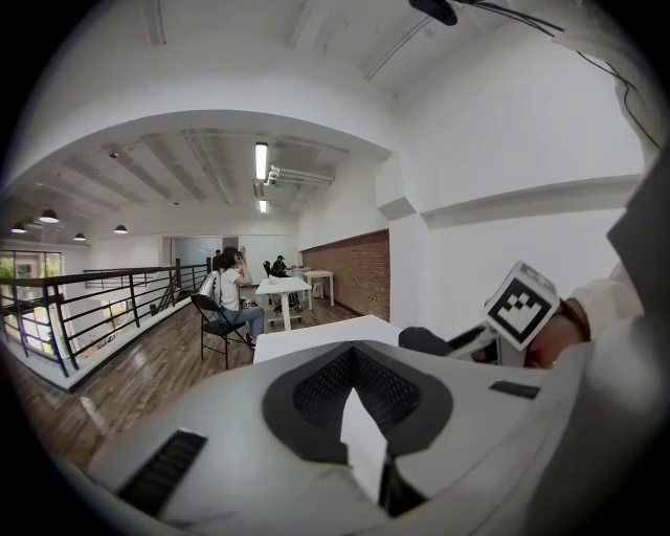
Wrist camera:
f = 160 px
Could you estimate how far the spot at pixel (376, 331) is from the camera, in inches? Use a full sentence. The spot at pixel (376, 331) has a depth from the camera of 25.2 in.
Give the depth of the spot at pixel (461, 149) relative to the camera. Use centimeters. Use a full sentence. From the viewpoint of this photo, the spot at pixel (461, 149) is 84.7 cm away.
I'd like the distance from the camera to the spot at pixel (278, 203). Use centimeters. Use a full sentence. In this image, the depth of the spot at pixel (278, 203) is roughly 409.9 cm.
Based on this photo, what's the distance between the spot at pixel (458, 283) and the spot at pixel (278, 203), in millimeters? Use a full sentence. In the real scene, the spot at pixel (458, 283) and the spot at pixel (278, 203) are separated by 4433 mm, point to point.
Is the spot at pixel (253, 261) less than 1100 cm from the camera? yes
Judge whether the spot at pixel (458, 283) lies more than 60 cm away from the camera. yes
